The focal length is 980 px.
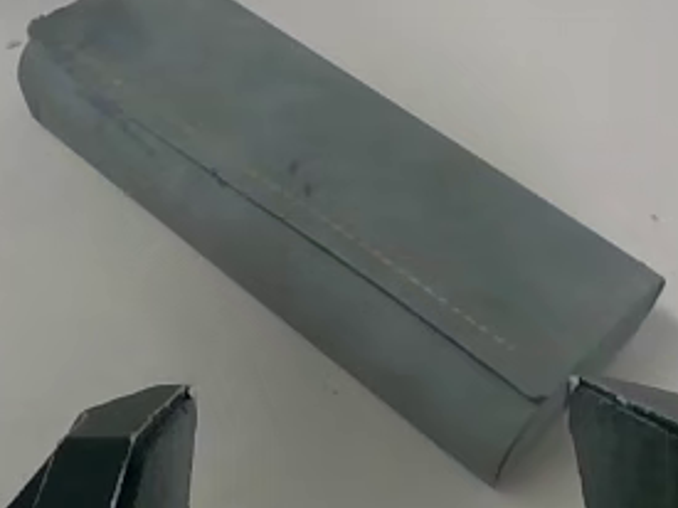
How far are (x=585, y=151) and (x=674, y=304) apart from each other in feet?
0.15

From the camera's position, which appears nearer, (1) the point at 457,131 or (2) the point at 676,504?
(2) the point at 676,504

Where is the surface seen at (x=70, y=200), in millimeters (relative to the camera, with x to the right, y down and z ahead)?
(-61, -12, 219)

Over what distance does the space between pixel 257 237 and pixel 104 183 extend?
52 millimetres

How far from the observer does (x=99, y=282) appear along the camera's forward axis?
206mm

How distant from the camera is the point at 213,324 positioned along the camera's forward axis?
8.01 inches

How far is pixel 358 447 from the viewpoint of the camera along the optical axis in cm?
18.8

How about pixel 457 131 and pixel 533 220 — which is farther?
pixel 457 131

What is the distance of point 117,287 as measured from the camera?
8.11 inches

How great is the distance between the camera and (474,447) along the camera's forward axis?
0.17m

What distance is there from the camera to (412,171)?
19.4 centimetres

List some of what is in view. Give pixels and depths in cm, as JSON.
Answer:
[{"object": "grey case", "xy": [334, 205], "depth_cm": 18.6}]

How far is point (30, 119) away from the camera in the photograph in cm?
23.3

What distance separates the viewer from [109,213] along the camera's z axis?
8.59 inches

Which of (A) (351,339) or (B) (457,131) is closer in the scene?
(A) (351,339)

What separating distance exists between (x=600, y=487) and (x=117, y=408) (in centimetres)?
4.8

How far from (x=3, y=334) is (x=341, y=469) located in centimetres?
7.4

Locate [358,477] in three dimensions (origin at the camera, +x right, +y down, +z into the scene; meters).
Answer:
(0.004, 0.042, 0.183)
